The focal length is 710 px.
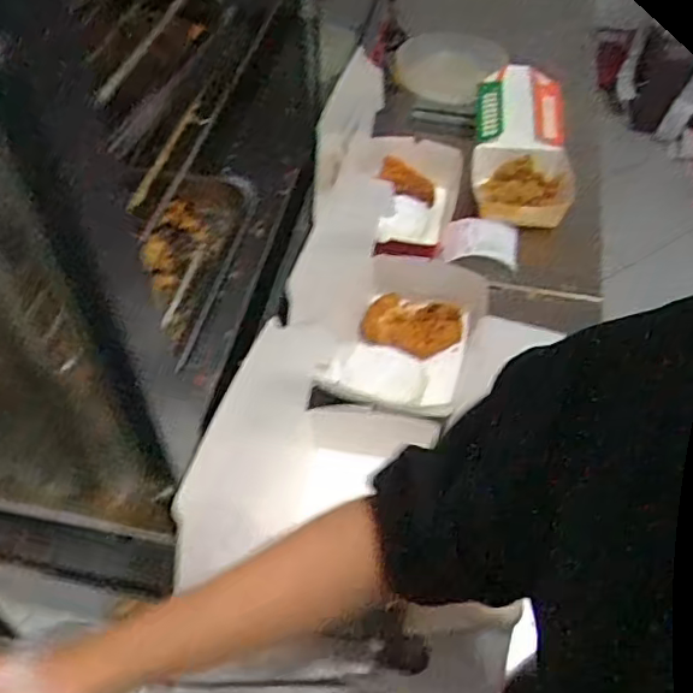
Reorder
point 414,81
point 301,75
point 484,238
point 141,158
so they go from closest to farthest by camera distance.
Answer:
point 141,158, point 301,75, point 484,238, point 414,81

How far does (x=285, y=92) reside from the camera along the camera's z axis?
2.504 ft

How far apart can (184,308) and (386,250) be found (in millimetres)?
239

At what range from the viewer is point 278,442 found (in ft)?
2.113

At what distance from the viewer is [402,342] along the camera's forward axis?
28.36 inches

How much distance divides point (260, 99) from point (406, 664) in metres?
0.577

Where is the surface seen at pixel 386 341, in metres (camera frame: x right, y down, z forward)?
(0.041, -0.005, 0.717)

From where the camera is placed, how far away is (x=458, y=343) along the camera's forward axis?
0.729 metres

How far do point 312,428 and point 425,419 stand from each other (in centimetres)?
10.3

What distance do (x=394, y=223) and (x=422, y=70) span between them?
33.4 cm

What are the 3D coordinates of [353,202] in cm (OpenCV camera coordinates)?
(0.7, -15.4, 75.9)

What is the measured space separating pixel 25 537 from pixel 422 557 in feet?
1.081

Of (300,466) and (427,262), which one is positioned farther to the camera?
(427,262)

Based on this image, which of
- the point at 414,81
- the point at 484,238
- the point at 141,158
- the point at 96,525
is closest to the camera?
the point at 96,525

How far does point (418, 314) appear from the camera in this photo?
0.737m

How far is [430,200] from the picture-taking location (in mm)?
868

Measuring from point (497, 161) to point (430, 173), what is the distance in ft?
0.285

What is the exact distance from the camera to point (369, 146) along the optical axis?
33.01 inches

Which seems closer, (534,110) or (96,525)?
(96,525)

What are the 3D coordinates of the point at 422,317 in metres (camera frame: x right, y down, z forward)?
(0.079, -0.030, 0.735)

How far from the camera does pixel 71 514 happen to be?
1.662 ft

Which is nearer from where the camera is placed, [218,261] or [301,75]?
[218,261]

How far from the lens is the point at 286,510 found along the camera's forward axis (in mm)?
657
